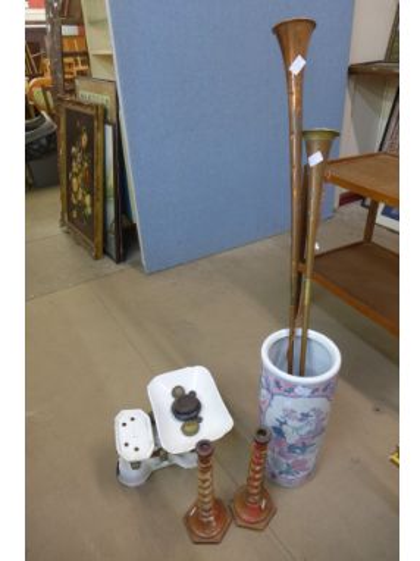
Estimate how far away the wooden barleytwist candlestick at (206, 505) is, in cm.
96.6
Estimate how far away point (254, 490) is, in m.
0.992
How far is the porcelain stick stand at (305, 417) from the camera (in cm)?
94.6
